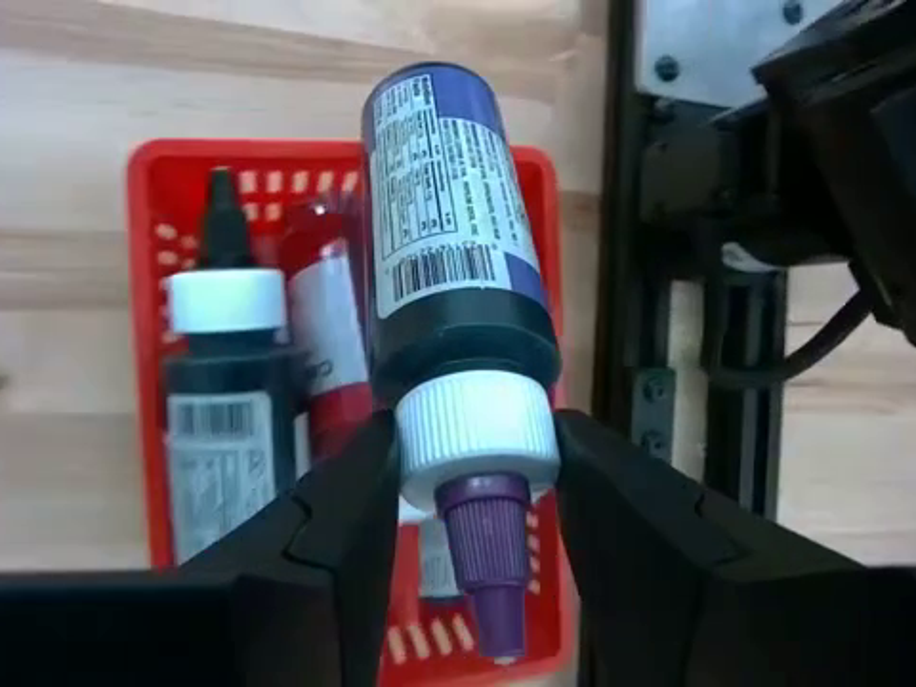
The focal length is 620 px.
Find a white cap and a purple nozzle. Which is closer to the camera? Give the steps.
White cap: pixel (224, 298), depth ≈ 14.7 cm
Purple nozzle: pixel (485, 499), depth ≈ 9.3 cm
Depths: 9.3 < 14.7
Answer: purple nozzle
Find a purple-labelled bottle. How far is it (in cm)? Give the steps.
Position in the image: (464, 355)
Endpoints: (372, 381), (554, 341)
Apparent size = √((554 - 372)² + (381 - 341)²) = 186 px
True size ≈ 3.1 cm
Depth = focal length × true size / apparent size = 620 × 3.1 / 186 = 10.3 cm
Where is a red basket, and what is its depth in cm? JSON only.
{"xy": [291, 170], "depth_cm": 16.4}
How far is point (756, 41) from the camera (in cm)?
23.1
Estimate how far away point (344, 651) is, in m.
0.06
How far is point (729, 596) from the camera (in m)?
0.06
